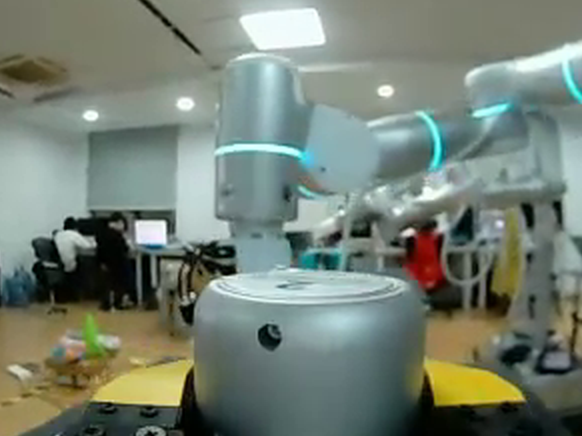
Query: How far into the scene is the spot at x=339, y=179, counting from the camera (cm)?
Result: 49.8 centimeters
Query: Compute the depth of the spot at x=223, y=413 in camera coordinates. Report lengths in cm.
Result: 7.7 centimeters
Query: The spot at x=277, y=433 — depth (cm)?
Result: 7.1 centimeters
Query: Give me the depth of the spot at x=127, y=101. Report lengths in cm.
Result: 462.1 centimeters
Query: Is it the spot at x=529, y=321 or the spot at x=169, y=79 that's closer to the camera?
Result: The spot at x=529, y=321
